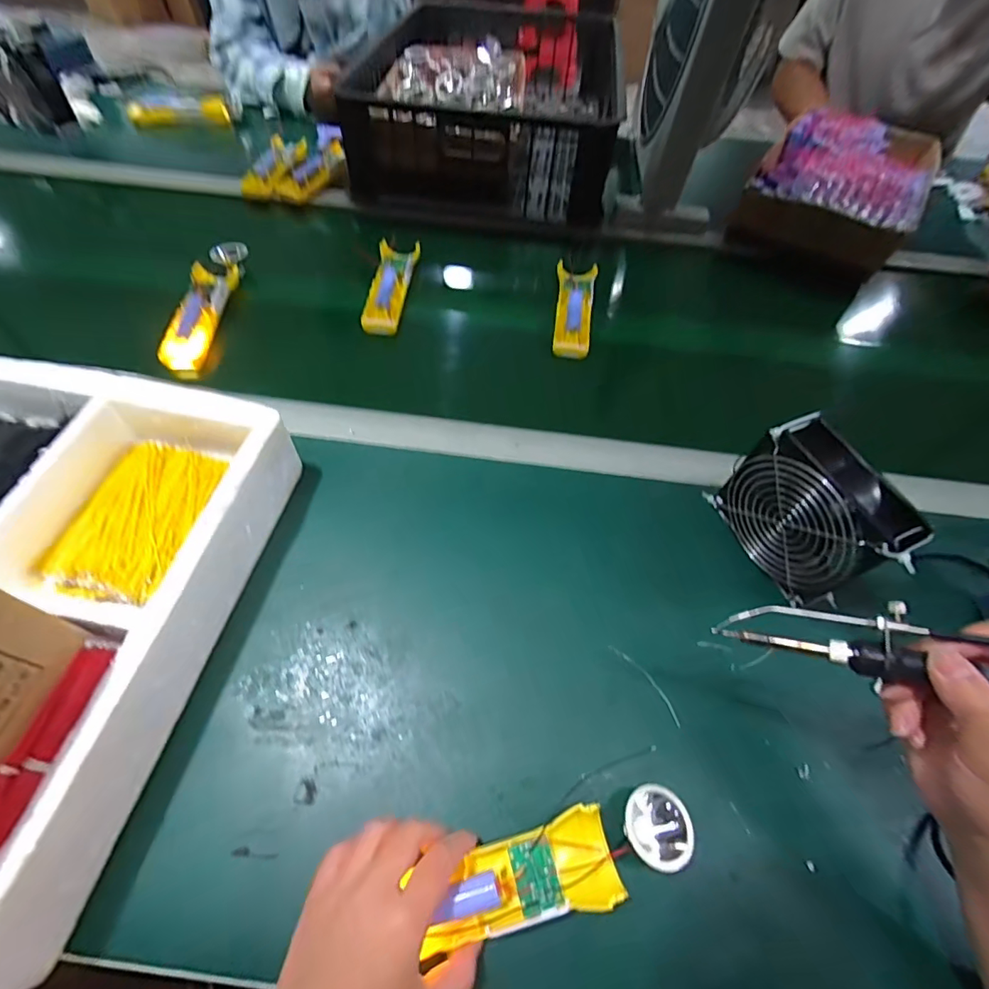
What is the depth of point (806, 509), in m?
0.38
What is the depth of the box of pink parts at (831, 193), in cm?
77.3
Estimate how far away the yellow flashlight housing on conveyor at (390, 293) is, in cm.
63.1
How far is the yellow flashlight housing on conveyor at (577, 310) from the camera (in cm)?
62.5
